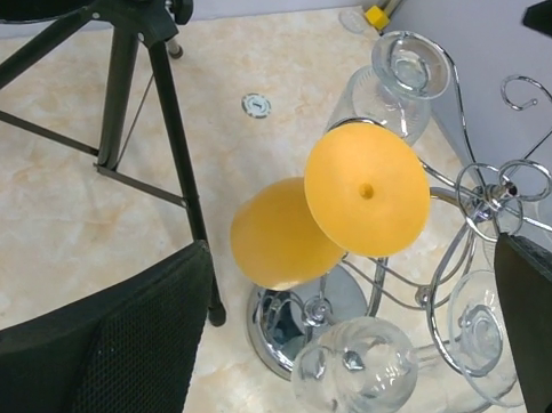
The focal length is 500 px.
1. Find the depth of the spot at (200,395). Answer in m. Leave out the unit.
0.515
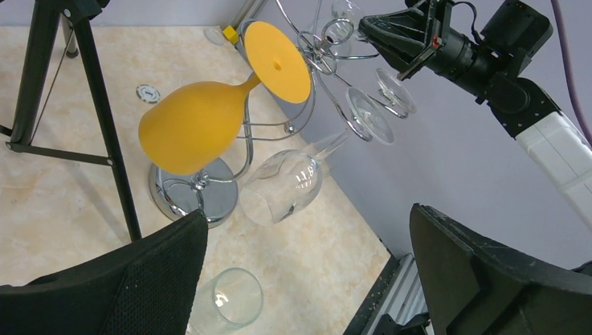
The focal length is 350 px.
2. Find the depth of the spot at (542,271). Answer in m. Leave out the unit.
0.075
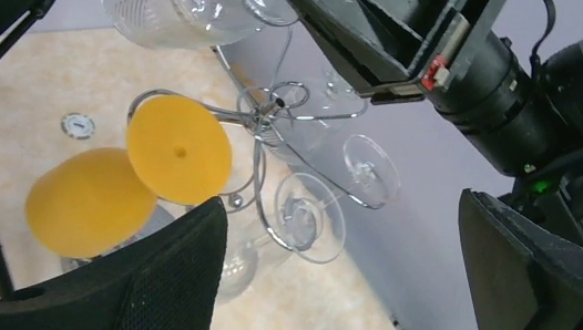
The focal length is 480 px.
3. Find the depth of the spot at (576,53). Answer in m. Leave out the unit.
0.261
